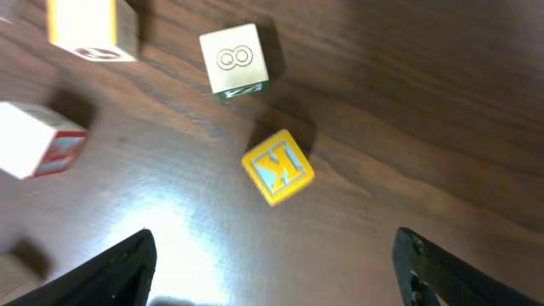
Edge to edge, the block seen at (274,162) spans 1.2 inches.
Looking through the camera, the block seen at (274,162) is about 5.8 inches away.
